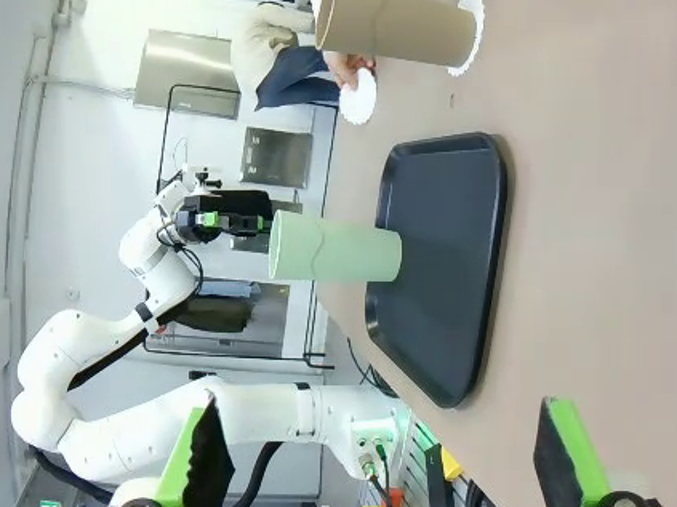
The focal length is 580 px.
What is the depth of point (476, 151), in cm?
55.0
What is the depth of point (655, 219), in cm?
31.6
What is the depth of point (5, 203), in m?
3.364
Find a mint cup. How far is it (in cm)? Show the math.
Pixel: (311, 248)
Edge pixels: (334, 281), (336, 222)
Apparent size = sqrt((336 - 334)^2 + (281 - 222)^2) = 59 px
Actual size ≈ 7.2 cm
Depth = focal length * actual size / apparent size = 580 * 7.2 / 59 = 70.8 cm
